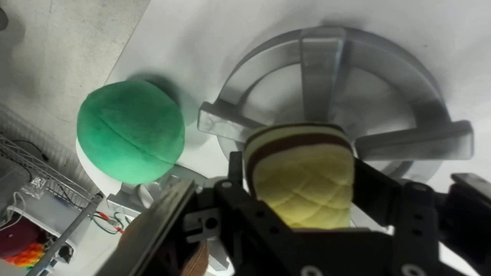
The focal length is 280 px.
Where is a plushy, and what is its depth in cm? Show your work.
Pixel: (307, 180)
Edges: (244, 176), (354, 176)
Apparent span = 354 - 244 = 110 px
Real span ≈ 5.2 cm
Depth = focal length * real span / apparent span = 280 * 5.2 / 110 = 13.2 cm
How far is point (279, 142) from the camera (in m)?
0.136
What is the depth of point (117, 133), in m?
0.162
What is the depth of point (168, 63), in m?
0.184
